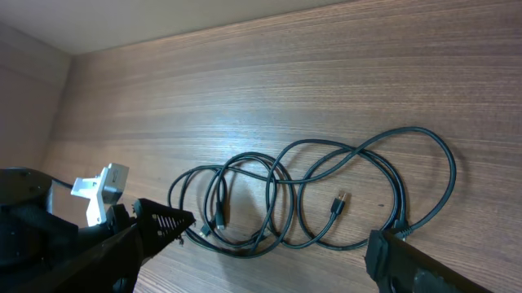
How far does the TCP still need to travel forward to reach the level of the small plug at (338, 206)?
21.4 cm
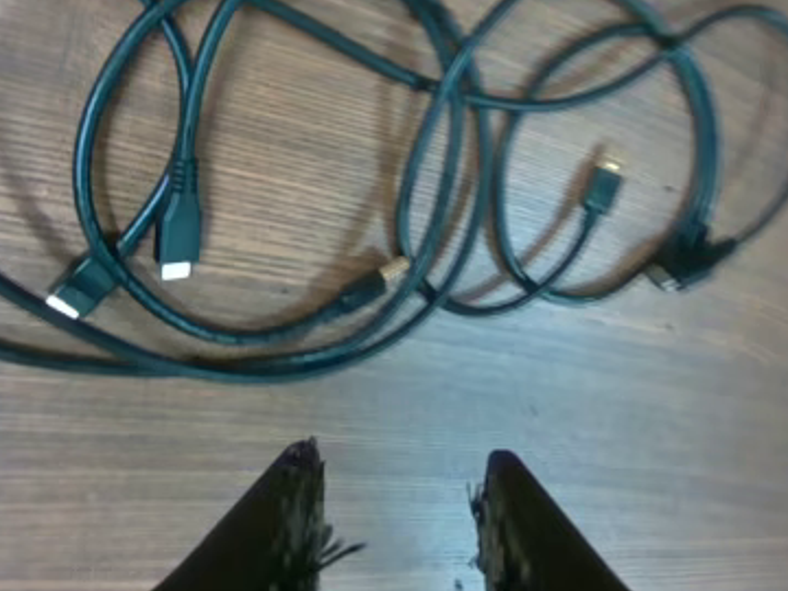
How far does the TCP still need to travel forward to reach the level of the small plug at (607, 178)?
24.1 cm
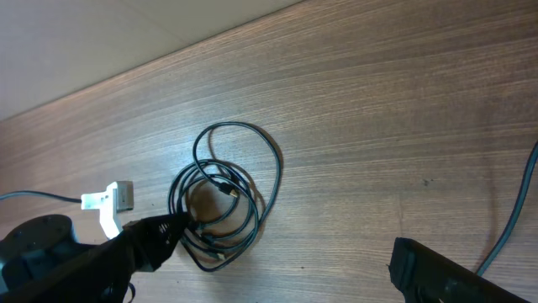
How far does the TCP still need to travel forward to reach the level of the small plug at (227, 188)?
29.3 cm
